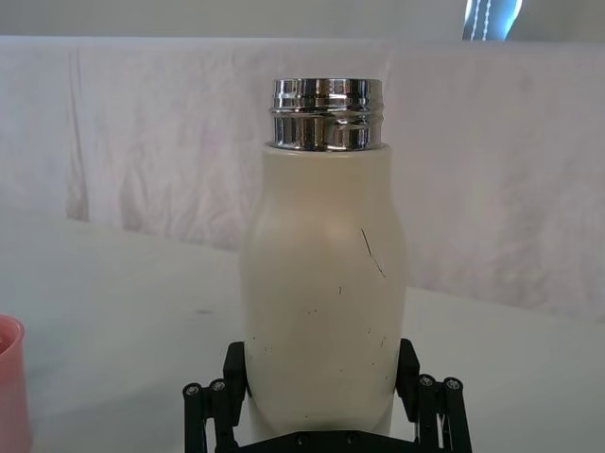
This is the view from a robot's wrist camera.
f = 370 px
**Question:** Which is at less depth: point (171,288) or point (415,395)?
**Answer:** point (415,395)

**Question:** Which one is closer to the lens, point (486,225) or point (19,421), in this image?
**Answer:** point (19,421)

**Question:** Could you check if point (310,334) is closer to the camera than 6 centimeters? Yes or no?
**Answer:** No.

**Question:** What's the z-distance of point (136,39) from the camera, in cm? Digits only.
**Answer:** 58.9

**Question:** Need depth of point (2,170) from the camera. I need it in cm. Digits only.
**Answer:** 76.4

